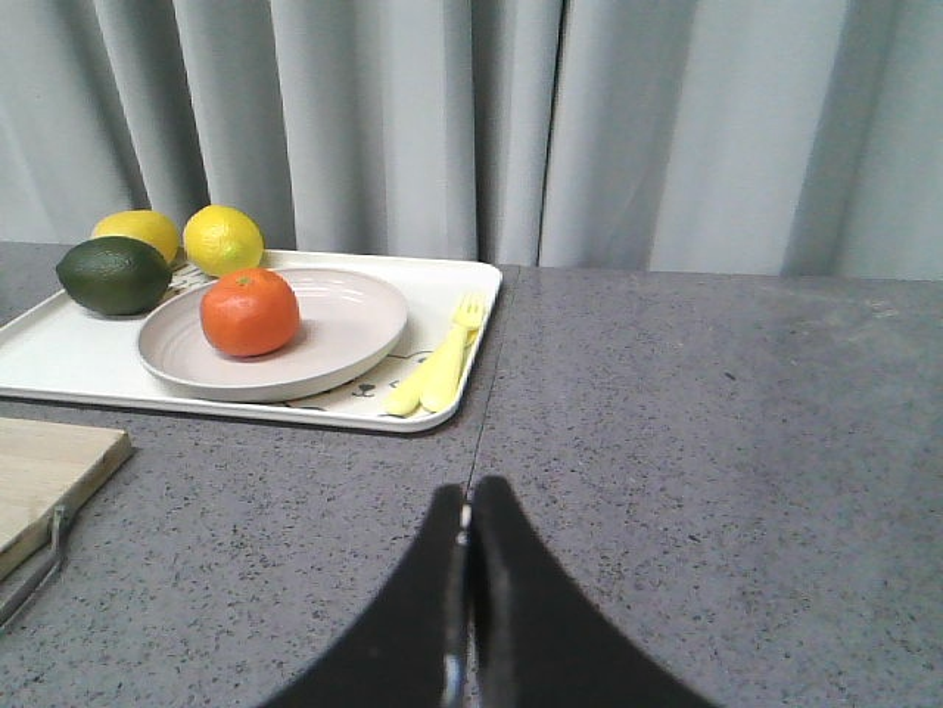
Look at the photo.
### Taking depth into account, what's the distance between the dark green fruit at (x=112, y=273) and the orange at (x=251, y=316) in centimetres? Leave out the unit.
15.1

### Does the orange at (x=251, y=316) surpass 5 cm in width?
Yes.

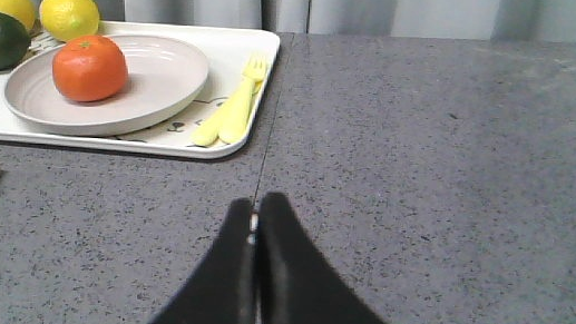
### Taking depth into account, what's the distance between the plate at (x=167, y=69) and the yellow lemon at (x=69, y=11) in centimetres? Leave out the unit.
13.8

